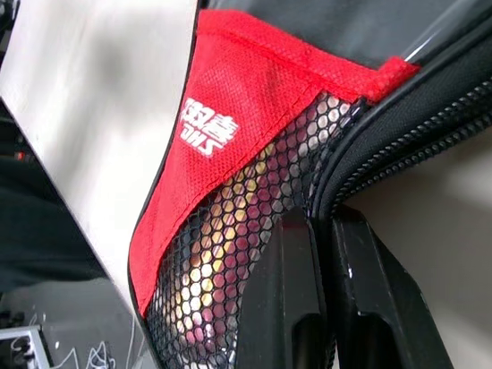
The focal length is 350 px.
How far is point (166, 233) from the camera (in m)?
0.126
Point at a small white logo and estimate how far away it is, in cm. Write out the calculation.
Pixel: (207, 130)
Endpoints: (195, 148), (213, 111)
Span in the image = sqrt((213 - 195)^2 + (148 - 111)^2) = 41 px
Real span ≈ 1.4 cm
Depth = focal length * real span / span in the image = 350 * 1.4 / 41 = 12.0 cm
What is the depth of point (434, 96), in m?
0.070
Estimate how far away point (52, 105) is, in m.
0.355
